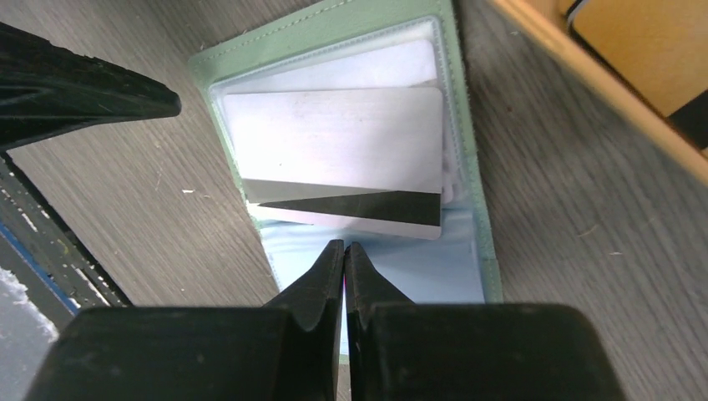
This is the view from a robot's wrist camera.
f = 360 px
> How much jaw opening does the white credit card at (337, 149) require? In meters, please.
0.053
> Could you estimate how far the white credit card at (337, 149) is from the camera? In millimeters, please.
134
